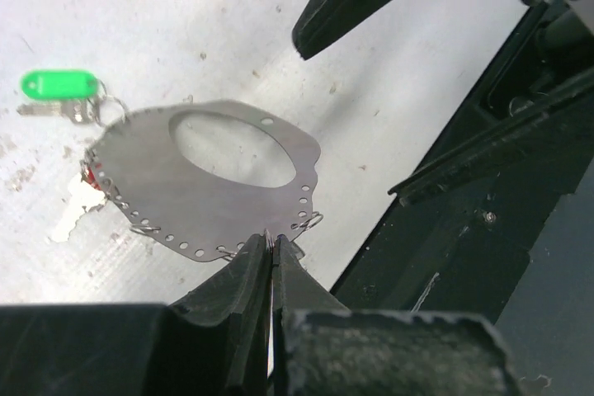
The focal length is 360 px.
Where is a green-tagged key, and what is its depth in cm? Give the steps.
Pixel: (45, 84)
Opposite edges: (59, 70), (59, 99)
Size in the image = 99 − 70 = 29 px
True size ≈ 2.2 cm
Distance = focal length × true size ÷ size in the image = 360 × 2.2 ÷ 29 = 27.3 cm
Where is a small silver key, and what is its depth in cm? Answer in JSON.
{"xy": [75, 109], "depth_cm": 25.7}
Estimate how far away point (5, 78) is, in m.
0.250
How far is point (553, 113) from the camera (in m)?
0.090
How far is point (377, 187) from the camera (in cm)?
30.0
